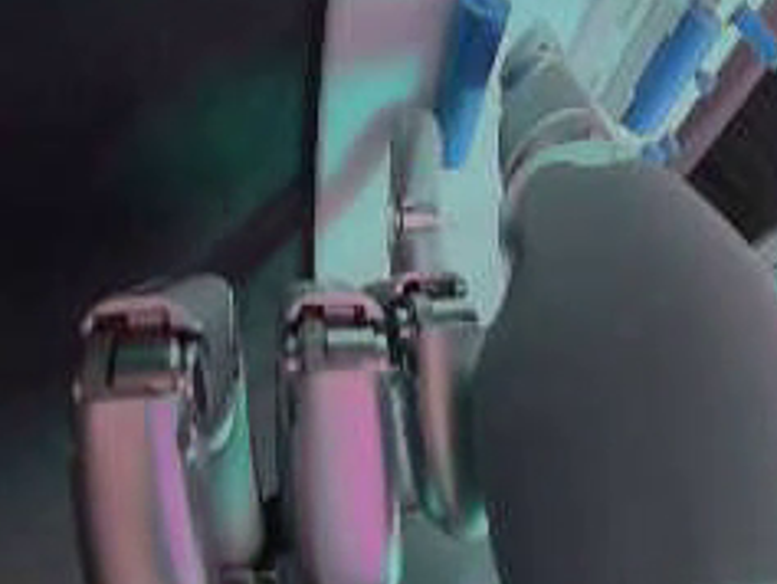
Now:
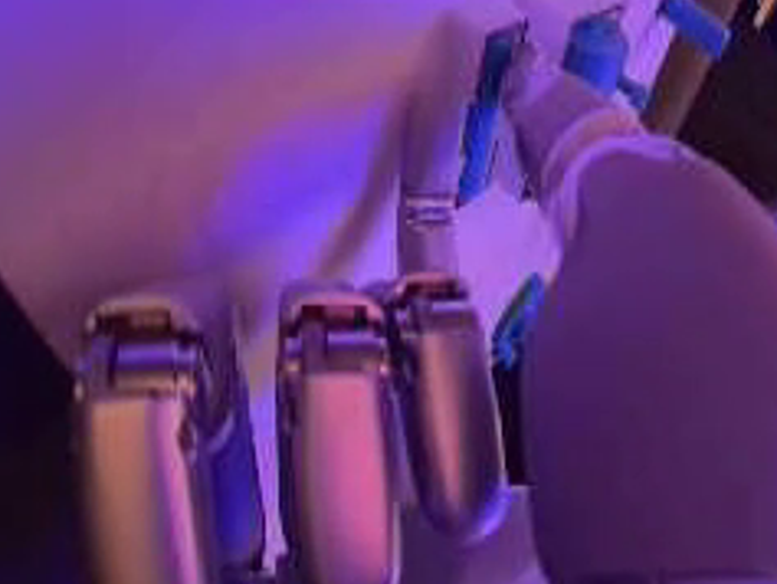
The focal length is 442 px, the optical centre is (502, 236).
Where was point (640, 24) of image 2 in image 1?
[715, 23]
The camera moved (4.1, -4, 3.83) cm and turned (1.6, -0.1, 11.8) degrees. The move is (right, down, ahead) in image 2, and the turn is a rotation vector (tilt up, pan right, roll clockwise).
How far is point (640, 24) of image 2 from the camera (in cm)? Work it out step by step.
Match in image 1: (715, 23)
Lens distortion: too large to triangulate
Estimated depth ≈ 23.5 cm
